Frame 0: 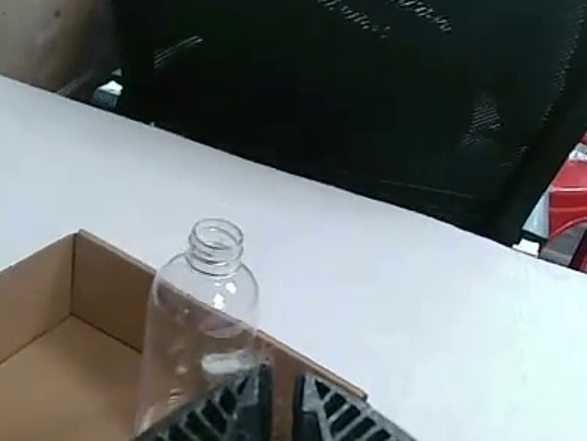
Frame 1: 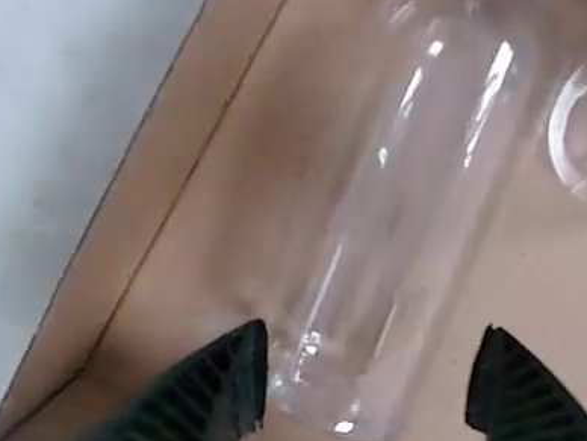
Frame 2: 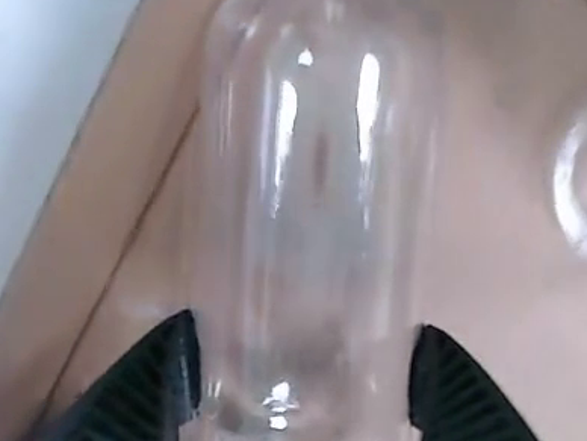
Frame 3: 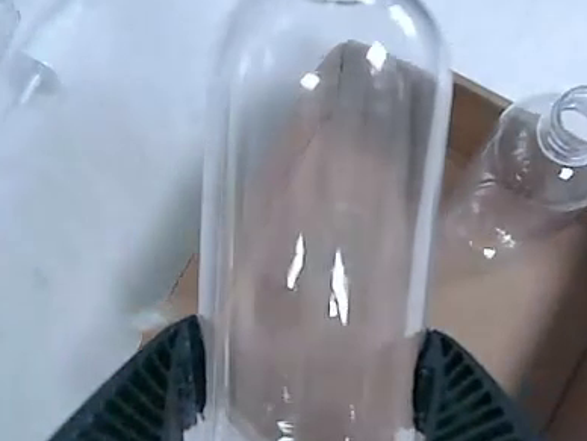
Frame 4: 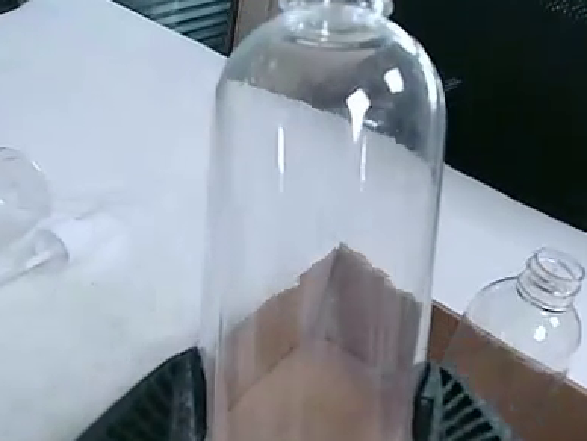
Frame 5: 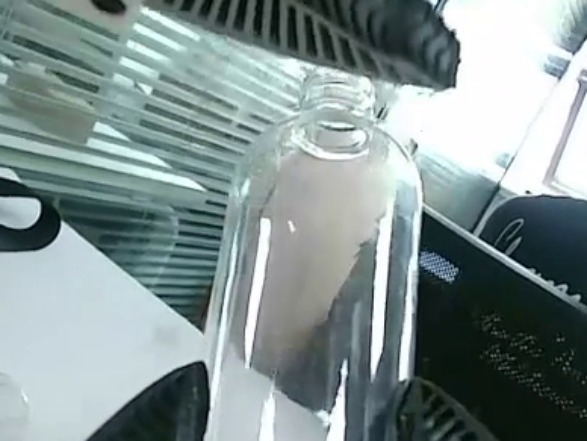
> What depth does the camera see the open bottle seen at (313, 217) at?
14.1 cm
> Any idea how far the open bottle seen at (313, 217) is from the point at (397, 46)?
3.7 cm
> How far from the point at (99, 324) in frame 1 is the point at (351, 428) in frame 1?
6.8 cm
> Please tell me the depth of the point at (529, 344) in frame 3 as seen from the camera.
28.7 cm
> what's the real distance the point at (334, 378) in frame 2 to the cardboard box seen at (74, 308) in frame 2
5.2 cm
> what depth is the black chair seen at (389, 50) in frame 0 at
63.2 cm
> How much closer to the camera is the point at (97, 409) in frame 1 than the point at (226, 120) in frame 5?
122.6 cm
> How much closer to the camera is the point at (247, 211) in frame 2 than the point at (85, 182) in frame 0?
31.5 cm
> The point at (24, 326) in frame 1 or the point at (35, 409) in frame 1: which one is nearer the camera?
the point at (35, 409) in frame 1
